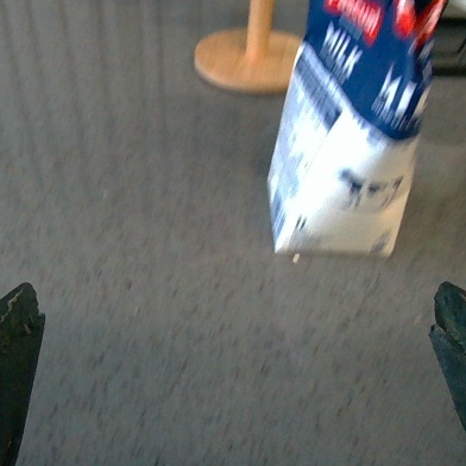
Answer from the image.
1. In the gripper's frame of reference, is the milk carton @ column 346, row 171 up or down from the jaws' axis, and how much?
Down: 4.0 centimetres.
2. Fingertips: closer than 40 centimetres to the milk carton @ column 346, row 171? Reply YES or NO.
YES.
